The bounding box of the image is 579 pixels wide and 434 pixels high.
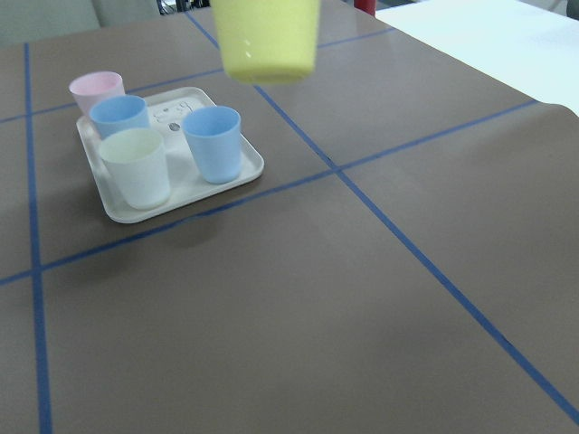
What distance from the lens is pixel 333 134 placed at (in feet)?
2.18

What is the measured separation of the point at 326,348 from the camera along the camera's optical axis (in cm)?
39.3

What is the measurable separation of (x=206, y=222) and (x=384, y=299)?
0.24m

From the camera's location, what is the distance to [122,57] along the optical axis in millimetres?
923

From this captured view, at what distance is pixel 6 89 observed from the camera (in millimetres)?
829

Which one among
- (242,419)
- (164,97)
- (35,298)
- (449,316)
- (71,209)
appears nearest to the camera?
(242,419)

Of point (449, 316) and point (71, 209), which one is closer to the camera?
point (449, 316)

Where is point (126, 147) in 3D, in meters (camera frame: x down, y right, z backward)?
(-0.088, -0.213, -0.542)

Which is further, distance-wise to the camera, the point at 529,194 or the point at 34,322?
the point at 529,194

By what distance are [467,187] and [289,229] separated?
0.802 ft

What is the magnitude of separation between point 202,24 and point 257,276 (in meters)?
0.83

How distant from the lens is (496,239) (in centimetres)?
48.6

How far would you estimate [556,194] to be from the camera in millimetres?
537

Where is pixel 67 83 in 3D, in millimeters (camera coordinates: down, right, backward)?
(-265, -448, -839)

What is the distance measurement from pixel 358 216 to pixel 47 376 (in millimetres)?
370

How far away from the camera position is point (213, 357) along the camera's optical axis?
39.1 centimetres

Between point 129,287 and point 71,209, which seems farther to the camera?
point 71,209

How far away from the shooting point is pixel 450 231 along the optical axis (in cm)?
49.8

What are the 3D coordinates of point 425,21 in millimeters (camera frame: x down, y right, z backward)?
(-599, 416, -1287)

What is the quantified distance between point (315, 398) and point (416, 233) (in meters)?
0.23

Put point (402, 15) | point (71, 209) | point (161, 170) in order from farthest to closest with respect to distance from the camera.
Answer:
point (402, 15) → point (71, 209) → point (161, 170)

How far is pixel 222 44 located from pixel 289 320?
0.26m

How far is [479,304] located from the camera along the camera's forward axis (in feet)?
1.38
